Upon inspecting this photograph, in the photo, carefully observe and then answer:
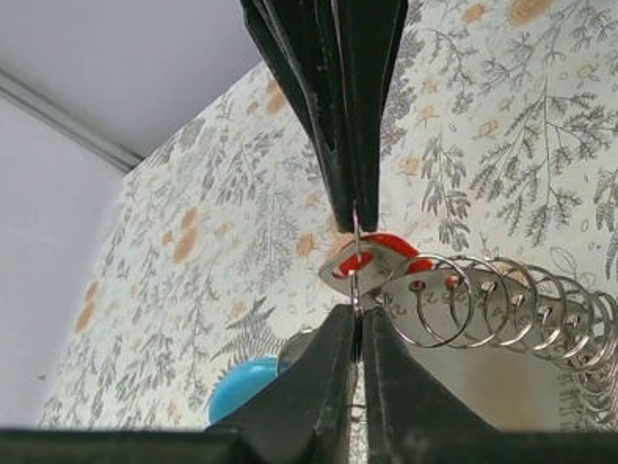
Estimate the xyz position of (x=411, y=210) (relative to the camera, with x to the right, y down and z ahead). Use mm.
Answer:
(68, -14, 398)

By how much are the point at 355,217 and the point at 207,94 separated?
29.44 inches

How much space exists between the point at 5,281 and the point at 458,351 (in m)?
0.736

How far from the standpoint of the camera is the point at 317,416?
0.082 m

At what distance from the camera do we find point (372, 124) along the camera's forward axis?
151 mm

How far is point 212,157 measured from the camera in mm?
710

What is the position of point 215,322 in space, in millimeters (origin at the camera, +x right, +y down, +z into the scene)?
(-76, 75, 518)

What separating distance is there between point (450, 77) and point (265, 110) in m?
0.268

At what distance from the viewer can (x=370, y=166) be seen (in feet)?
0.512

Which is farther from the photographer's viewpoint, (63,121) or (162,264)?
(63,121)

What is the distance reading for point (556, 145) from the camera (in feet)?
1.085

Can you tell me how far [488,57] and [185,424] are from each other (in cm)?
35.1

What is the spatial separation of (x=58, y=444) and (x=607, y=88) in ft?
1.152

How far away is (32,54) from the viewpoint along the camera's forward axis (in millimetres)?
852

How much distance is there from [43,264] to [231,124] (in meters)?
0.319

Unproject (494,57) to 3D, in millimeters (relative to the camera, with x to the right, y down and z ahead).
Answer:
(129, -121, 413)

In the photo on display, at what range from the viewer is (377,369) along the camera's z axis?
100 mm

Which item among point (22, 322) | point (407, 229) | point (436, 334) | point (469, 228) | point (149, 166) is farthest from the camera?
point (149, 166)

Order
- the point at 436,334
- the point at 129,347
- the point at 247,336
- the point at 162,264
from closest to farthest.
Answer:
the point at 436,334 < the point at 247,336 < the point at 129,347 < the point at 162,264

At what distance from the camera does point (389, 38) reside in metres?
0.141

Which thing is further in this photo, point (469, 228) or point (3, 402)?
point (3, 402)

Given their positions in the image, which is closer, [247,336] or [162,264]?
[247,336]

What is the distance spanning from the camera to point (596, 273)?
0.273 m
